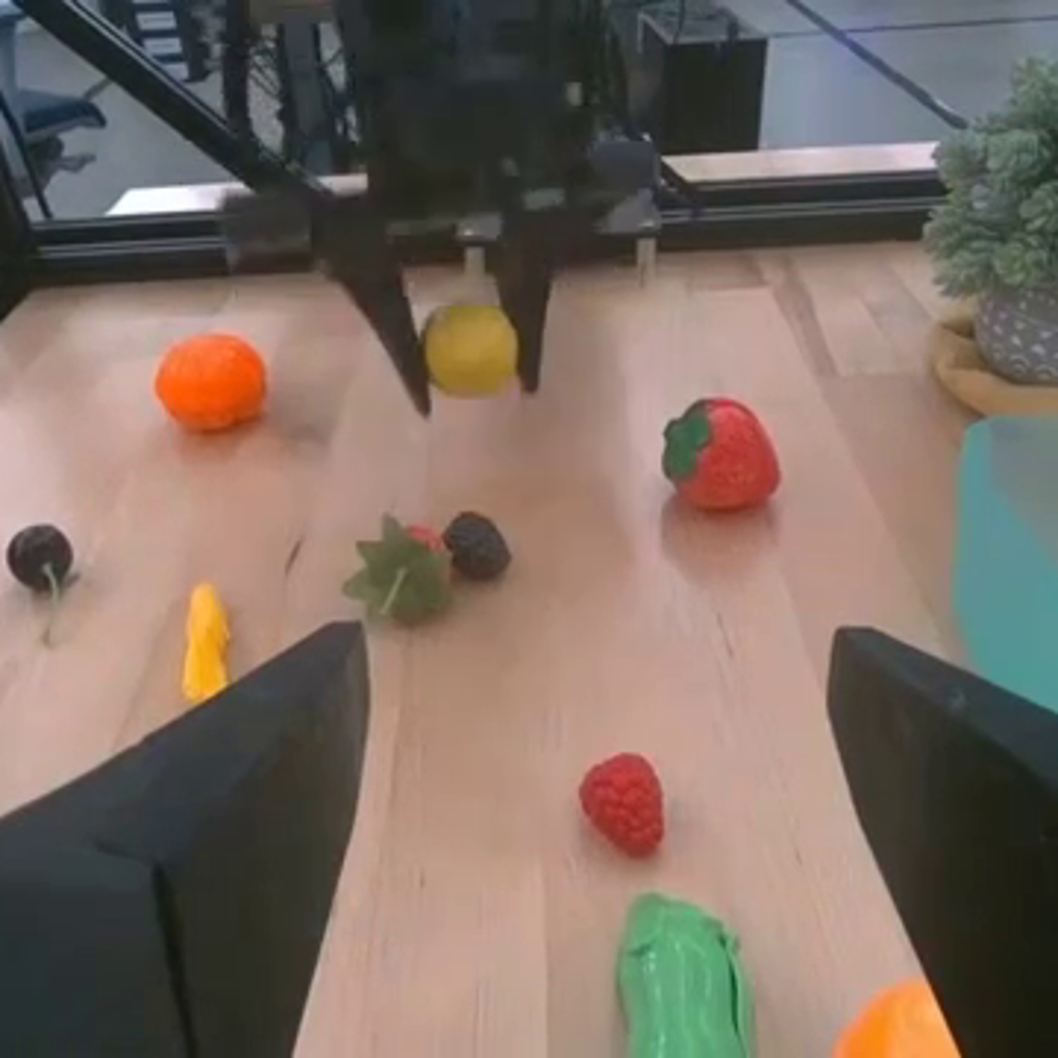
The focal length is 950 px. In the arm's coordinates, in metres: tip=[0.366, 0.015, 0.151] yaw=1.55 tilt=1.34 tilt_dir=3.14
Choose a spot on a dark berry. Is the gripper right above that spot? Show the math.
Dark berry: pixel (474, 545)
Spot straight below the gripper: below the picture
Offset right in the picture ≈ -0.036 m
Offset up in the picture ≈ 0.214 m
Picture right, in the arm's axes = (cos(yaw), sin(yaw)) = (cos(1.55), sin(1.55)) = (0.021, 1.000)
Picture up, in the arm's axes = (-sin(yaw), cos(yaw)) = (-1.000, 0.021)
Move = offset right * picture right + offset up * picture up = -0.036 * (0.021, 1.000) + 0.214 * (-1.000, 0.021) = (-0.215, -0.032) m
Target = tip + move = (0.366, 0.015) + (-0.215, -0.032) = (0.151, -0.017) m
Length of the move = sqrt((-0.215)^2 + (-0.032)^2) = 0.217 m
Lined up (within 0.02 m)? 0.217 >= 0.02, so no
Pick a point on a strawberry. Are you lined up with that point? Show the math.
Strawberry: pixel (724, 456)
Spot straight below the gripper: below the picture
Offset right in the picture ≈ 0.062 m
Offset up in the picture ≈ 0.245 m
Picture right, in the arm's axes = (cos(yaw), sin(yaw)) = (cos(1.55), sin(1.55)) = (0.021, 1.000)
Picture up, in the arm's axes = (-sin(yaw), cos(yaw)) = (-1.000, 0.021)
Move = offset right * picture right + offset up * picture up = 0.062 * (0.021, 1.000) + 0.245 * (-1.000, 0.021) = (-0.244, 0.067) m
Target = tip + move = (0.366, 0.015) + (-0.244, 0.067) = (0.122, 0.082) m
Length of the move = sqrt((-0.244)^2 + 0.067^2) = 0.253 m
Lined up (within 0.02 m)? 0.253 >= 0.02, so no
